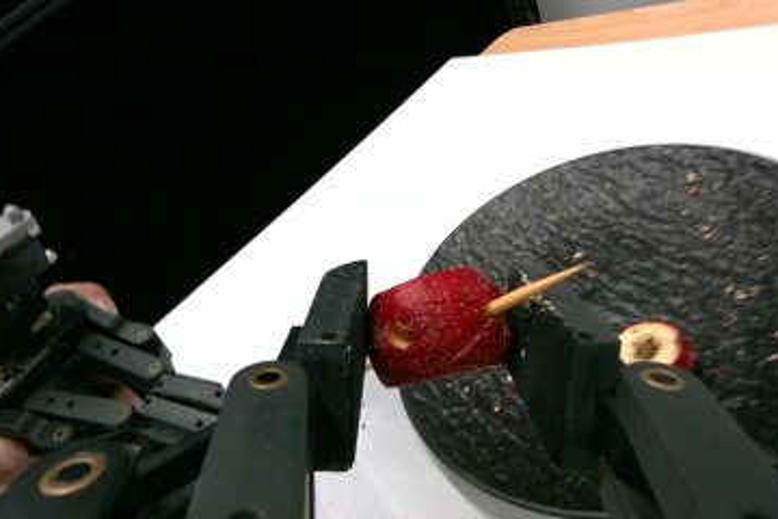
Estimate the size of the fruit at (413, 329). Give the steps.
Physical span ≈ 2.3 cm
Opposite edges: (372, 339), (490, 313)
Span in the image = √((490 − 372)² + (339 − 313)²) = 121 px
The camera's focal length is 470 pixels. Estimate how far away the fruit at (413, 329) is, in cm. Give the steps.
Depth = focal length × physical span ÷ span in the image = 470 × 2.3 ÷ 121 = 8.9 cm
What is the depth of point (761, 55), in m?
0.300
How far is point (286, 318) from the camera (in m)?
0.405
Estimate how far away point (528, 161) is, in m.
0.365
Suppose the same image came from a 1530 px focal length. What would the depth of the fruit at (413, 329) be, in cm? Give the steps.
Depth = focal length × physical span ÷ span in the image = 1530 × 2.3 ÷ 121 = 29.1 cm
